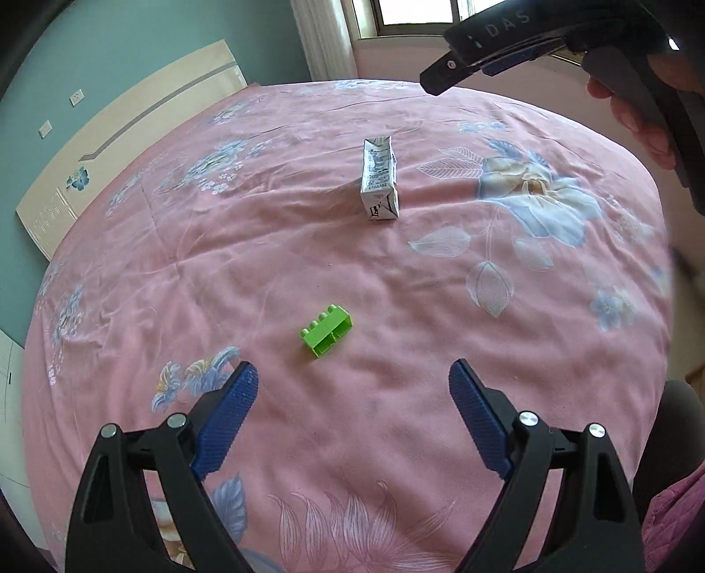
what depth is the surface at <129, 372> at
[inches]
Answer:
Roughly 9.8 inches from the viewpoint.
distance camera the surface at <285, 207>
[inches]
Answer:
Roughly 14.2 inches.
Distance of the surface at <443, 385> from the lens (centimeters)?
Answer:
I'd estimate 19.6 centimeters.
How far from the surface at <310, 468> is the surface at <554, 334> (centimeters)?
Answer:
Approximately 23.0 centimeters.
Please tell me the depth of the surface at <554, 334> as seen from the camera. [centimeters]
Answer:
Roughly 18.6 centimeters from the viewpoint.
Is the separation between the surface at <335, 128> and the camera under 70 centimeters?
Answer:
yep
